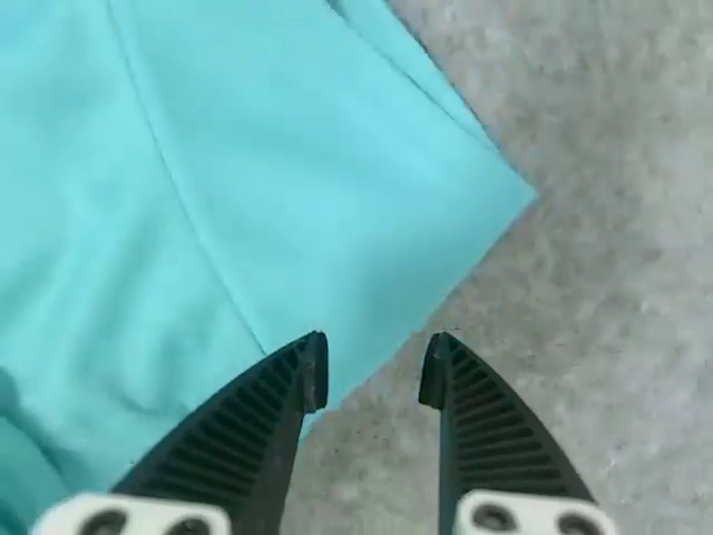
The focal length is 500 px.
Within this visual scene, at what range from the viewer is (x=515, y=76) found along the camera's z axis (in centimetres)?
15.5

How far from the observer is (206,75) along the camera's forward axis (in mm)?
139

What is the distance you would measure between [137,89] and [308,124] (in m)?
0.046

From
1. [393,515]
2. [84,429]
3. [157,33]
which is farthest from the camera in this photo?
[393,515]

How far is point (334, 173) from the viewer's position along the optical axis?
152mm

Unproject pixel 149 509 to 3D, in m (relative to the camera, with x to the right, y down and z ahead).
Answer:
(-0.030, 0.034, 0.071)

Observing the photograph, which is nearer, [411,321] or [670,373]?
[411,321]

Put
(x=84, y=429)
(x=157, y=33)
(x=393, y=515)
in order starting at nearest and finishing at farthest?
(x=157, y=33) < (x=84, y=429) < (x=393, y=515)

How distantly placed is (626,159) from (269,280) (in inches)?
4.96

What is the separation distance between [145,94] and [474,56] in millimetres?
95

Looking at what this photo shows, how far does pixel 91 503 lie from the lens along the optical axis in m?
0.071

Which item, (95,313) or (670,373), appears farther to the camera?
(670,373)

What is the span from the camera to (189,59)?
5.38 inches

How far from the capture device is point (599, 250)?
17.8 centimetres

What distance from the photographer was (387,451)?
0.182 m

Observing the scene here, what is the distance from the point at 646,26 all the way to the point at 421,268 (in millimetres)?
105

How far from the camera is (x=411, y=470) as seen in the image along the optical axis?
187 millimetres

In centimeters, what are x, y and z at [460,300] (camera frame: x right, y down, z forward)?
(3.3, 1.1, 17.2)

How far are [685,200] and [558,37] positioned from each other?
0.076 metres

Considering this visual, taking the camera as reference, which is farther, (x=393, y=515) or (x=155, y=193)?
(x=393, y=515)

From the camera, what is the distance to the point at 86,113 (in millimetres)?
135

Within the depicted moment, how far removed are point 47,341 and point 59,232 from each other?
0.033m

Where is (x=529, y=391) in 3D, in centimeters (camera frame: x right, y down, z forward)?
(6.2, 4.6, 18.8)
